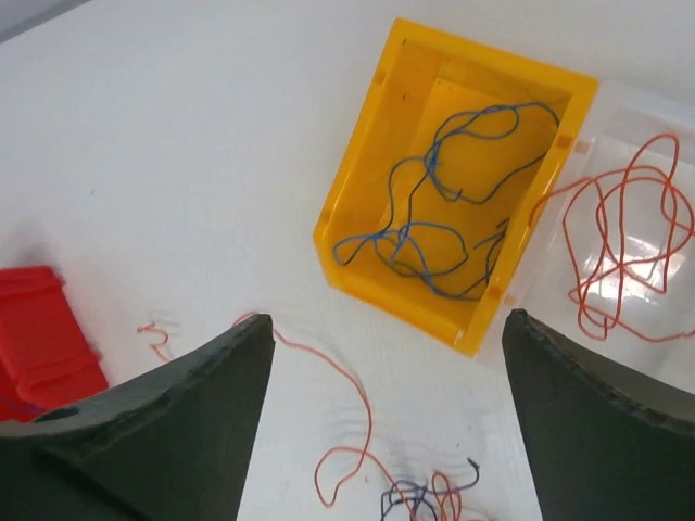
Where is the red bin at pixel (15, 363) relative to the yellow bin at pixel (440, 80) in the image, left or right? -> left
To get to the red bin at pixel (15, 363), does the yellow bin at pixel (440, 80) need to travel up or down in the frame? -> down
